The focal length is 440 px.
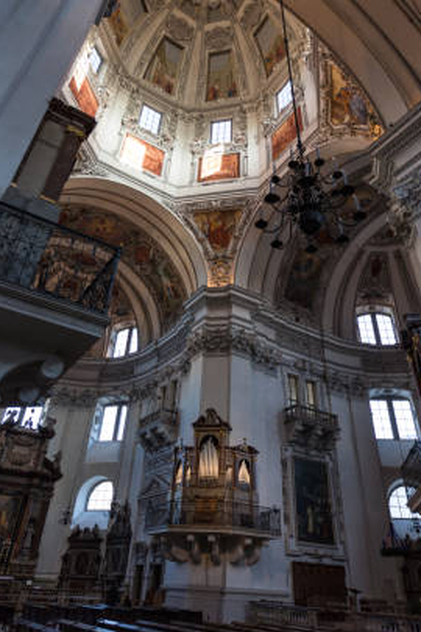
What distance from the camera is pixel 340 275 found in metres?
17.0

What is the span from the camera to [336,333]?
17.1 metres

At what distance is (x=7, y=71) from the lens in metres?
4.22

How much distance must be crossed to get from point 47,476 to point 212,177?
11.9 metres

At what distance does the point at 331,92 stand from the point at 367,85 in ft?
8.72

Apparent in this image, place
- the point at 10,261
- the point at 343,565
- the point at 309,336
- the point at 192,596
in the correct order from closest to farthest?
the point at 10,261
the point at 192,596
the point at 343,565
the point at 309,336

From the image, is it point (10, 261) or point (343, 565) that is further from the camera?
point (343, 565)

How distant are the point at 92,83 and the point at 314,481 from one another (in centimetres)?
1484

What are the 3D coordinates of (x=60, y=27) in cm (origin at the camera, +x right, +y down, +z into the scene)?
(-190, -363, 507)

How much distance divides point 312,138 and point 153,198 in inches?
228

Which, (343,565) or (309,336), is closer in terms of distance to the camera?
(343,565)

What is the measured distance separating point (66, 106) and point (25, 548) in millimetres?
13471

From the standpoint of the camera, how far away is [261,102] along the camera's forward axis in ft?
54.8

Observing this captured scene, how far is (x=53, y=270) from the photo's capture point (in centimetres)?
445

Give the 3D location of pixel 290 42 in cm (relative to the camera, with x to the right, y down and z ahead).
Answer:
(297, -1007, 1489)

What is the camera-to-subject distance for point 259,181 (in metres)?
15.4

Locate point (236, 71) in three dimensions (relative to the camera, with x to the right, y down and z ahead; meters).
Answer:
(1.09, -10.42, 17.34)

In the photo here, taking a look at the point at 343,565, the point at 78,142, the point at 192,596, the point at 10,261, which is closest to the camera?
the point at 10,261

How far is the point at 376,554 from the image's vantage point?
1391 centimetres

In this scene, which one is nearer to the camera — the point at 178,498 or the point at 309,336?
the point at 178,498

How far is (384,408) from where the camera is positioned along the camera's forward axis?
17085mm

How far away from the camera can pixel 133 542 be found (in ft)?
46.3

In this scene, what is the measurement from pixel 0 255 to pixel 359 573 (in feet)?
45.4
